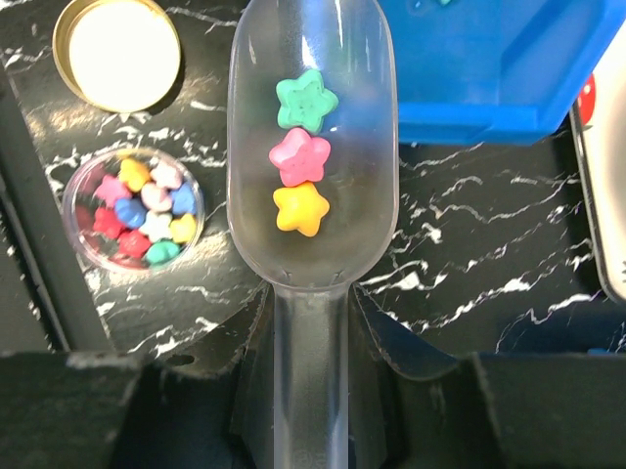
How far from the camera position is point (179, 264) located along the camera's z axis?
30.8 cm

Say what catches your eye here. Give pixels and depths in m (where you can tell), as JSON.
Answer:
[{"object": "clear scoop", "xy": [313, 59]}, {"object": "small jar", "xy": [68, 210], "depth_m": 0.257}]

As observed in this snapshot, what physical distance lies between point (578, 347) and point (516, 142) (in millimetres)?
257

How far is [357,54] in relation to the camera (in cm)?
11.8

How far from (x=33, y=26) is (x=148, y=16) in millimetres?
80

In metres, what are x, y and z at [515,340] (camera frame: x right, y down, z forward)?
(0.194, 0.100, 0.371)

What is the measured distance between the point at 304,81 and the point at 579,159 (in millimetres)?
341

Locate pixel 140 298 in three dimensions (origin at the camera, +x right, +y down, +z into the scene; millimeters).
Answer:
(-141, 48, 306)

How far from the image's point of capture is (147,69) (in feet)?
0.943

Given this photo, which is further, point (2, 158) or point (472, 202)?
point (472, 202)

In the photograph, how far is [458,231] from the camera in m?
0.349

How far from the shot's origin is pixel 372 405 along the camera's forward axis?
6.5 centimetres

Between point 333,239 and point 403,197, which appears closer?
point 333,239

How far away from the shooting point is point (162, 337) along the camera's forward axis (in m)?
0.312

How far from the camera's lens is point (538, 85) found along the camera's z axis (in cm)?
22.9

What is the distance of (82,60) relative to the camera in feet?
0.919

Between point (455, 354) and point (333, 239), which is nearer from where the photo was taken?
point (333, 239)

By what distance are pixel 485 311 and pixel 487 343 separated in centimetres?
3.2
